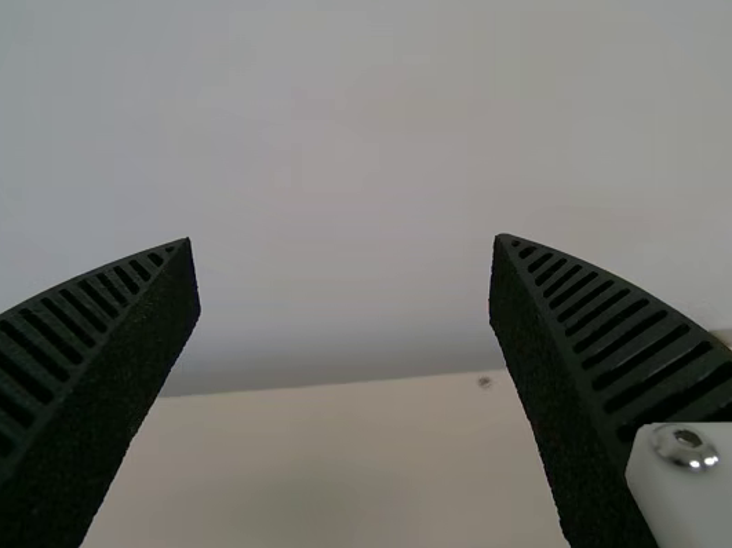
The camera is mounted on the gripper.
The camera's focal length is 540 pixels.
the spot at pixel (672, 230) observed depth: 67.9 cm
direct distance the spot at pixel (592, 234)–the spot at pixel (672, 230): 13.6 cm
the spot at pixel (630, 103) camera distance: 54.8 cm
depth to the spot at pixel (615, 406): 8.2 cm
the spot at pixel (630, 103) ↔ the spot at pixel (101, 0) distance: 49.7 cm
